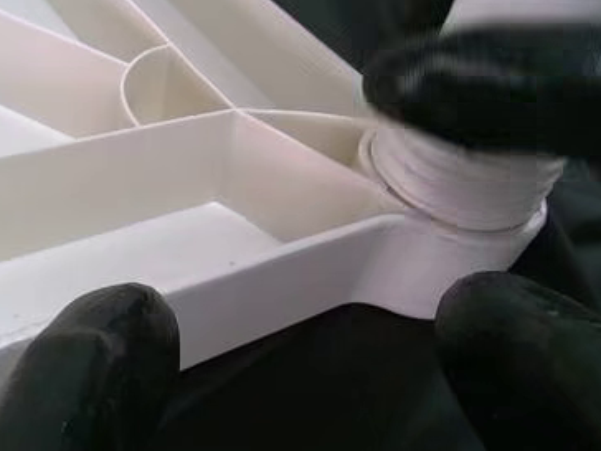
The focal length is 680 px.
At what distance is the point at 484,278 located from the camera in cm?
9.5

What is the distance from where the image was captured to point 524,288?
0.089 meters

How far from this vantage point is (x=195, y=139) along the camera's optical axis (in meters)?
0.198

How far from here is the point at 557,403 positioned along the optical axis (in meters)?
0.071

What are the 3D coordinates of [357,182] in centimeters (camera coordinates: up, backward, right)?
(1.3, -20.2, 1.7)

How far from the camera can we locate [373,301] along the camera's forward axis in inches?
8.40

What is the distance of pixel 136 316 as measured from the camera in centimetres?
8.4

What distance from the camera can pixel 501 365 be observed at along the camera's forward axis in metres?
0.082

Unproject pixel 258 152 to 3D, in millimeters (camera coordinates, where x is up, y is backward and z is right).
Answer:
(23, -210, -13)

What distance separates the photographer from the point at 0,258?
6.52 inches

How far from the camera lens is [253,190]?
21.4 cm

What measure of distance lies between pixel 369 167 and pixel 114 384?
150 millimetres

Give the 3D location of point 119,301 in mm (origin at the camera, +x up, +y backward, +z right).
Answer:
(-10, -87, -24)

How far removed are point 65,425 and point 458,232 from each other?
15.6 cm

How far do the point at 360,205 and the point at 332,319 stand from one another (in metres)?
0.035
